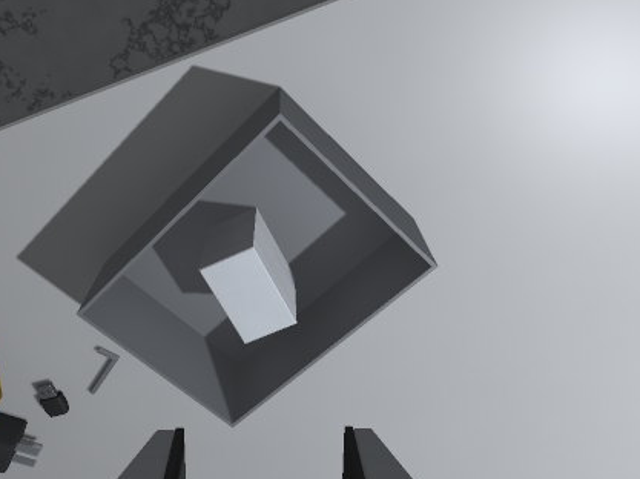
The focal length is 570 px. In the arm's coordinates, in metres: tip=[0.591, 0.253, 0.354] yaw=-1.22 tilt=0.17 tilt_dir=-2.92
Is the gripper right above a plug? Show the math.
Plug: at (52, 399)
Where the gripper would land: (274, 110)
Error right in the picture ≈ -0.173 m
Error up in the picture ≈ -0.233 m
Picture right, in the arm's axes = (cos(yaw), sin(yaw)) = (cos(-1.22), sin(-1.22)) = (0.344, -0.939)
Picture up, in the arm's axes = (-sin(yaw), cos(yaw)) = (0.939, 0.344)
Move = error right * picture right + error up * picture up = -0.173 * (0.344, -0.939) + (-0.233) * (0.939, 0.344) = (-0.278, 0.082) m
Target = tip + move = (0.591, 0.253) + (-0.278, 0.082) = (0.313, 0.335) m
Length of the move = sqrt((-0.278)^2 + 0.082^2) = 0.290 m
Lined up (within 0.02 m)? 0.290 >= 0.02, so no
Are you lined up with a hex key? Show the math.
Hex key: at (106, 369)
Where the gripper would land: (274, 110)
Error right in the picture ≈ -0.129 m
Error up in the picture ≈ -0.206 m
Picture right, in the arm's axes = (cos(yaw), sin(yaw)) = (cos(-1.22), sin(-1.22)) = (0.344, -0.939)
Picture up, in the arm's axes = (-sin(yaw), cos(yaw)) = (0.939, 0.344)
Move = error right * picture right + error up * picture up = -0.129 * (0.344, -0.939) + (-0.206) * (0.939, 0.344) = (-0.238, 0.050) m
Target = tip + move = (0.591, 0.253) + (-0.238, 0.050) = (0.353, 0.303) m
Length of the move = sqrt((-0.238)^2 + 0.050^2) = 0.243 m
Lined up (within 0.02 m)? 0.243 >= 0.02, so no
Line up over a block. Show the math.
Block: at (249, 275)
Where the gripper would land: (274, 110)
Error right in the picture ≈ -0.015 m
Error up in the picture ≈ -0.086 m
Picture right, in the arm's axes = (cos(yaw), sin(yaw)) = (cos(-1.22), sin(-1.22)) = (0.344, -0.939)
Picture up, in the arm's axes = (-sin(yaw), cos(yaw)) = (0.939, 0.344)
Move = error right * picture right + error up * picture up = -0.015 * (0.344, -0.939) + (-0.086) * (0.939, 0.344) = (-0.086, -0.015) m
Target = tip + move = (0.591, 0.253) + (-0.086, -0.015) = (0.505, 0.238) m
Length of the move = sqrt((-0.086)^2 + (-0.015)^2) = 0.087 m
Lined up before the move (within 0.02 m)? 0.087 >= 0.02, so no
